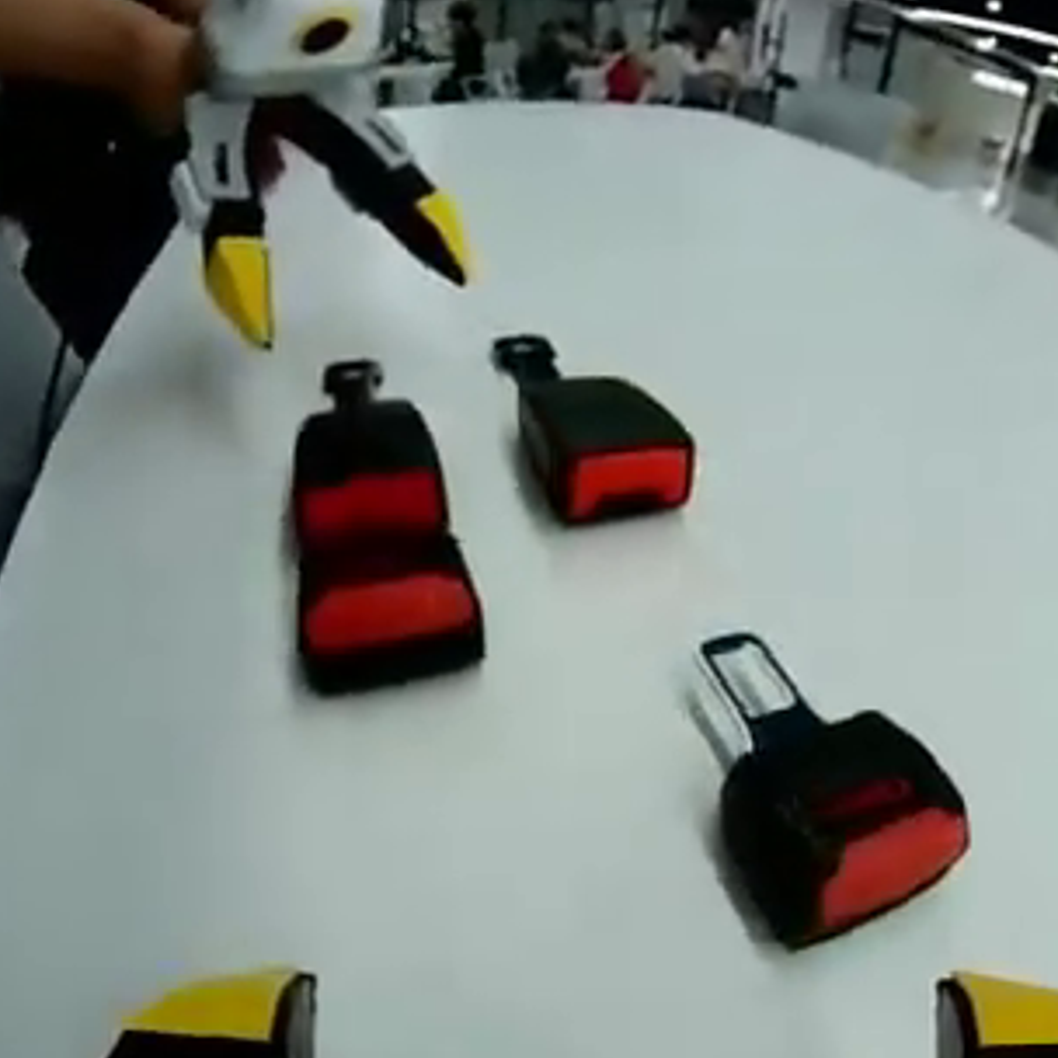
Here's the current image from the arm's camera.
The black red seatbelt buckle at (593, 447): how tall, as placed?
33 millimetres
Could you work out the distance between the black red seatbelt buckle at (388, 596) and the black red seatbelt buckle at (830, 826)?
125 millimetres
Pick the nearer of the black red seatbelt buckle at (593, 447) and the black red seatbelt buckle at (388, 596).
the black red seatbelt buckle at (388, 596)
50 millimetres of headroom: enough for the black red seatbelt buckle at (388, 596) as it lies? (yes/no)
yes
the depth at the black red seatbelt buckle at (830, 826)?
154 millimetres
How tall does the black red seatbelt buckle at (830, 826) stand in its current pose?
29 millimetres
